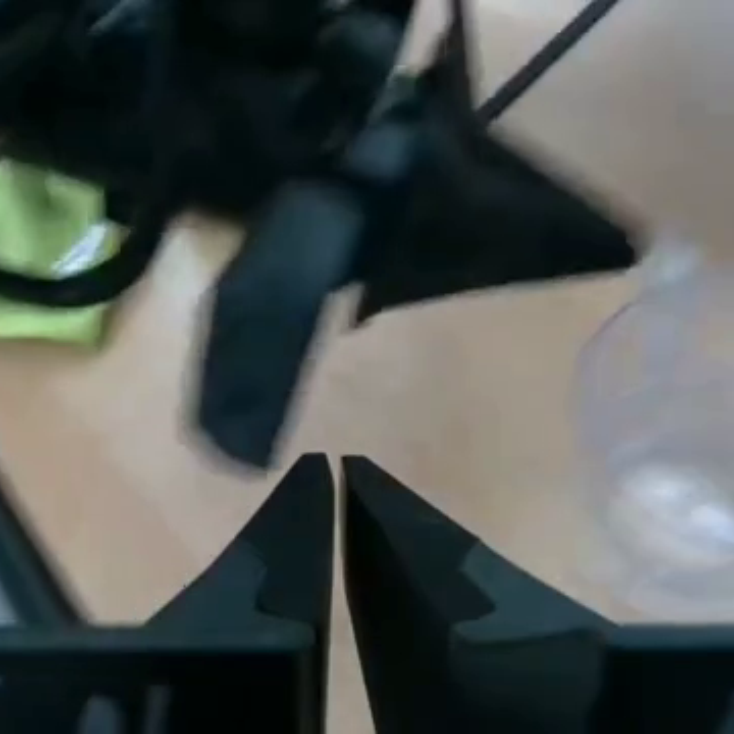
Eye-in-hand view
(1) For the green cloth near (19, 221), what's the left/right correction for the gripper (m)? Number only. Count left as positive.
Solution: 0.168
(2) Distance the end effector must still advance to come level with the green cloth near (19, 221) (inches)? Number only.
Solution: 11.9
